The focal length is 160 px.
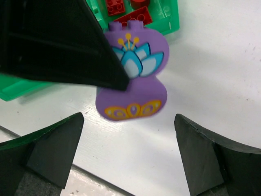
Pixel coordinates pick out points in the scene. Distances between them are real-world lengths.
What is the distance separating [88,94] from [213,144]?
0.910 feet

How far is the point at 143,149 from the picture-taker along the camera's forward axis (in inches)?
12.00

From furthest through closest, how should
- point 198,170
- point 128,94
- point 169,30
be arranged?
point 169,30 → point 128,94 → point 198,170

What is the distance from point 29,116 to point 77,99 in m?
0.12

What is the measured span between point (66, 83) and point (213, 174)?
3.99 inches

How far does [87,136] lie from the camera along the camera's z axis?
1.059 feet

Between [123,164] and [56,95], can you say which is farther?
[56,95]

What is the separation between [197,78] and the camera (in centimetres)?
28.8

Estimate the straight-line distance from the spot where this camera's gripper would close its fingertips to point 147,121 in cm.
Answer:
16.0

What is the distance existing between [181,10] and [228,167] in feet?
0.98

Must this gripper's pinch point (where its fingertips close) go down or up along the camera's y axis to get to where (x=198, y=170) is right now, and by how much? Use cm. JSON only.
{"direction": "down", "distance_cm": 2.4}

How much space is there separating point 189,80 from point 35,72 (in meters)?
0.25

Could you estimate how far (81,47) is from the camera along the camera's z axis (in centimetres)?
10.1

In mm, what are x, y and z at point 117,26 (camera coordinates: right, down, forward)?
(-12, -50, 112)

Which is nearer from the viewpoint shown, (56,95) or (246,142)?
(246,142)

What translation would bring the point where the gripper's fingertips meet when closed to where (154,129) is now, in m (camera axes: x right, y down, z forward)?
(0.044, 0.043, 0.152)

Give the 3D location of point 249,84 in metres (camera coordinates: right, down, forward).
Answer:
(0.201, -0.022, 0.274)

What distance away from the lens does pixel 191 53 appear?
11.40 inches

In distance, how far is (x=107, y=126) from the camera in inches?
12.44

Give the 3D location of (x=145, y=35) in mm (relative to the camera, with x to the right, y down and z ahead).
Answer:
(9, -44, 114)

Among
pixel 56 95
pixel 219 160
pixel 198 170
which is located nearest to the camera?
pixel 219 160

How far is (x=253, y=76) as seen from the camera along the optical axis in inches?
10.76

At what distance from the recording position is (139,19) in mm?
281

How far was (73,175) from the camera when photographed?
1.063 ft

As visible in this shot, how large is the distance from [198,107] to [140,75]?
0.652 ft

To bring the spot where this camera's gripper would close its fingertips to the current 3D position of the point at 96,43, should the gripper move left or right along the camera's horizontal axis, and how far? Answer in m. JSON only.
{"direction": "left", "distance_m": 0.018}

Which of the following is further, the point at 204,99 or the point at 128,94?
the point at 204,99
